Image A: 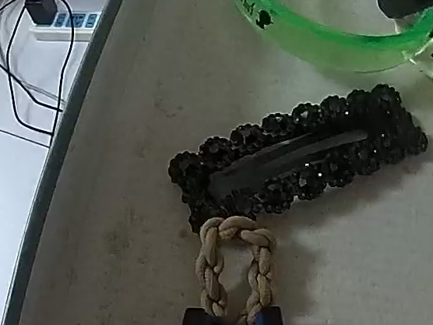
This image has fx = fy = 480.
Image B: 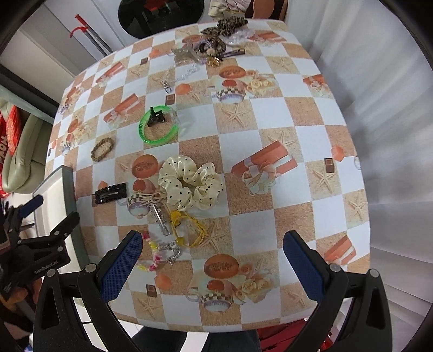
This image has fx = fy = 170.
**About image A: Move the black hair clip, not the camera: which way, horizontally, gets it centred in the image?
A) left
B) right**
A)

